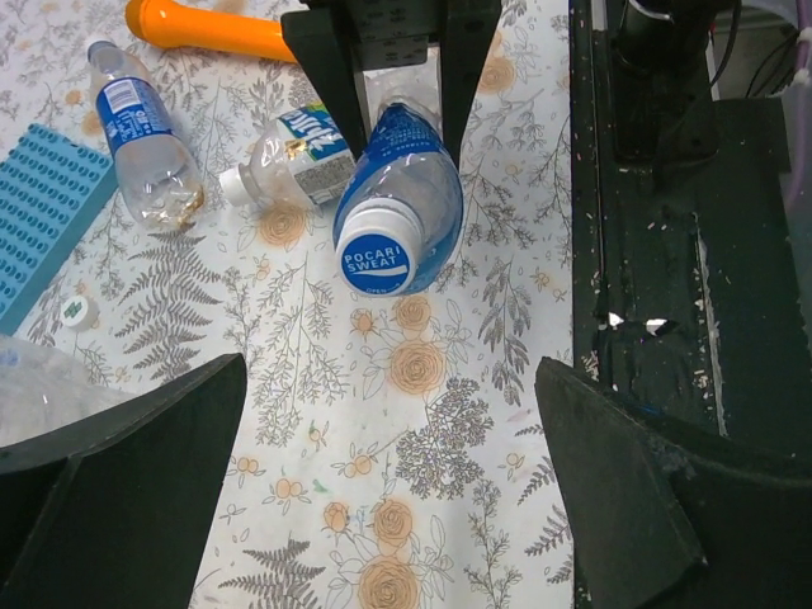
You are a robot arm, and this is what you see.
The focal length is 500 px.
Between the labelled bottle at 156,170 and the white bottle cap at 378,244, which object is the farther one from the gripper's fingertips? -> labelled bottle
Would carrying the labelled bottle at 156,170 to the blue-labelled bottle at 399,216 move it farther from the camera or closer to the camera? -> closer
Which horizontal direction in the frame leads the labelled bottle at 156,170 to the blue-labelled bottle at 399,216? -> right
